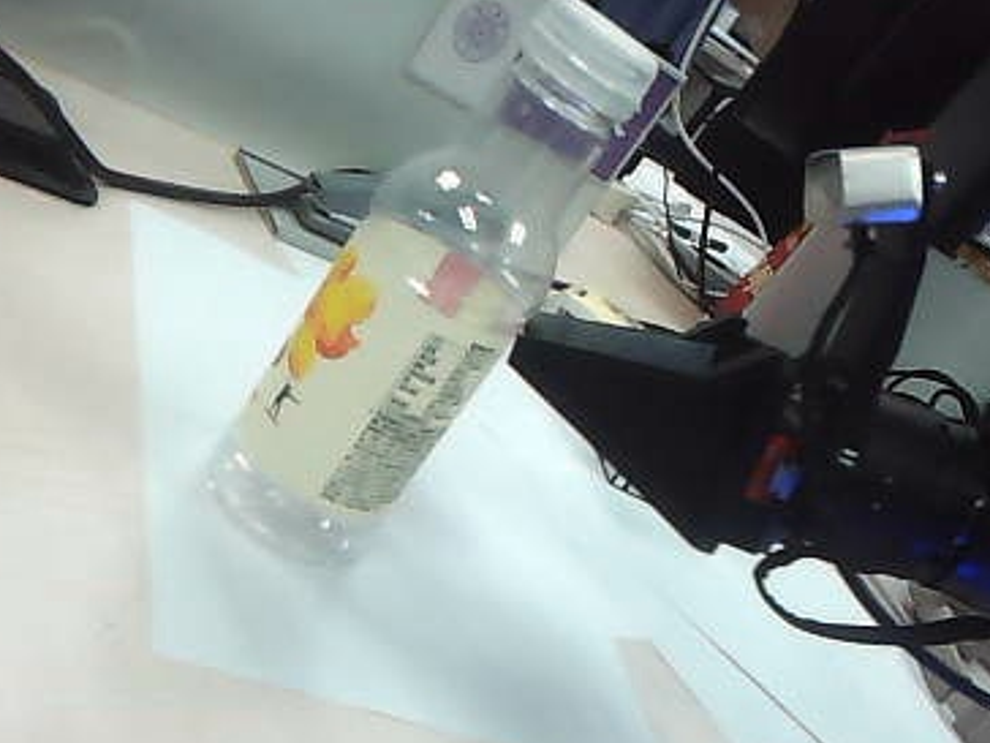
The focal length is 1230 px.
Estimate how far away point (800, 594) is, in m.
0.706
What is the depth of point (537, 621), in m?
0.499
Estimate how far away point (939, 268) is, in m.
1.073
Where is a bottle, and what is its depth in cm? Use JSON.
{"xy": [428, 295], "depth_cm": 38.2}
